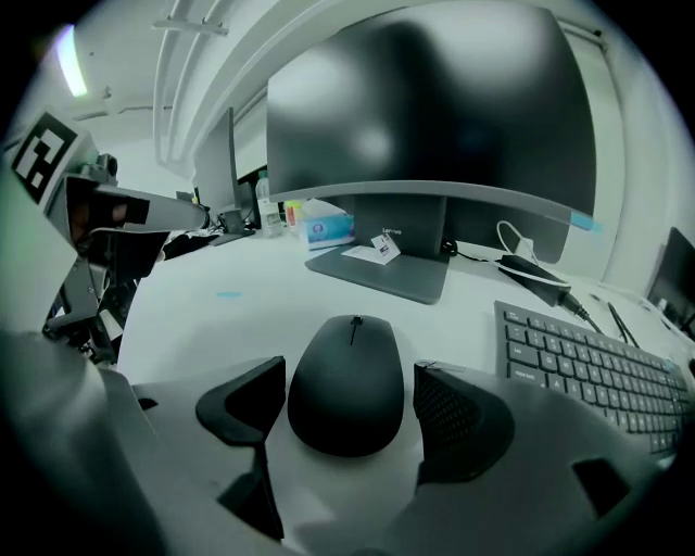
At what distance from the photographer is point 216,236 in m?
0.625

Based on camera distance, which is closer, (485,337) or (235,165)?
(485,337)

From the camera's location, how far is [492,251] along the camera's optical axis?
0.315m

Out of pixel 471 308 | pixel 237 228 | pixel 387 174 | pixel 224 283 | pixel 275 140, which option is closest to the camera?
pixel 471 308

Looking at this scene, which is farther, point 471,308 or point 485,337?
point 471,308

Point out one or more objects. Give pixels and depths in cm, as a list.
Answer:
- mouse (351, 381): 8.1 cm

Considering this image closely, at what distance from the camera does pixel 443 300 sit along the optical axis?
0.174m

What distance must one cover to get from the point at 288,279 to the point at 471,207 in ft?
1.453

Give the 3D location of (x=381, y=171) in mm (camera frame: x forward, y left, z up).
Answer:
(186, -41, 138)

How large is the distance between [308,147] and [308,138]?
0.050 feet

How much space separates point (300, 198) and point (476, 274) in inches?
13.06

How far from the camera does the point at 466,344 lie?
117 millimetres

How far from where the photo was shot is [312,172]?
245mm

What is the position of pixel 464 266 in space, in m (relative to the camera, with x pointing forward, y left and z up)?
(0.251, -0.199, 0.022)

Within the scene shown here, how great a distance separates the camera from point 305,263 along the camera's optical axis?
0.878 feet

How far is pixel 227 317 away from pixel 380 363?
17.5cm

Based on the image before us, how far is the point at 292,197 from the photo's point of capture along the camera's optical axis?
290mm

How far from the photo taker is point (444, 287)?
199mm
